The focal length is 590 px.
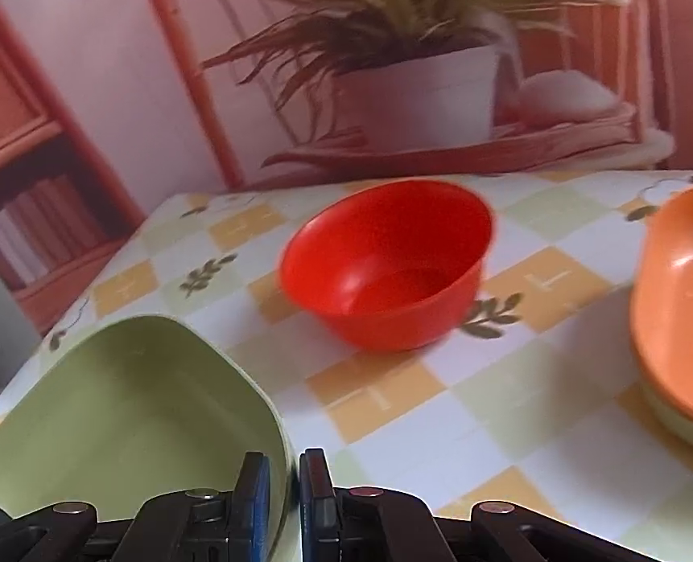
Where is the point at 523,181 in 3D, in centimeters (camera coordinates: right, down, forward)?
(13.0, -7.4, 42.5)

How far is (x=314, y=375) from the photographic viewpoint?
12.90 inches

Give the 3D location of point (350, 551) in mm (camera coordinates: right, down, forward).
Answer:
(1, 45, 93)

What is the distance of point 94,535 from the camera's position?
0.082 m

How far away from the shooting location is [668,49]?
42.8cm

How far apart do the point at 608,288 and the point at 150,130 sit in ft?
1.448

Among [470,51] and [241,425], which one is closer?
[241,425]

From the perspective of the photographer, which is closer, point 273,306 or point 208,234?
point 273,306

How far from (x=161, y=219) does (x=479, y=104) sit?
313 mm

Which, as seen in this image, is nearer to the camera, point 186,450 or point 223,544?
point 223,544

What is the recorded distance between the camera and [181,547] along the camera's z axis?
79 mm

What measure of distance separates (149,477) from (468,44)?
422mm

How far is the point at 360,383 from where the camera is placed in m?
0.313

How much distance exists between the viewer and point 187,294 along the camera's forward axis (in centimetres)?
43.2

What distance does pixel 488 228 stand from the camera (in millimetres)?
303

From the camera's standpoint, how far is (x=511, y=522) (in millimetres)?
85

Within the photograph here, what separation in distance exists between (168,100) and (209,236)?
0.148m
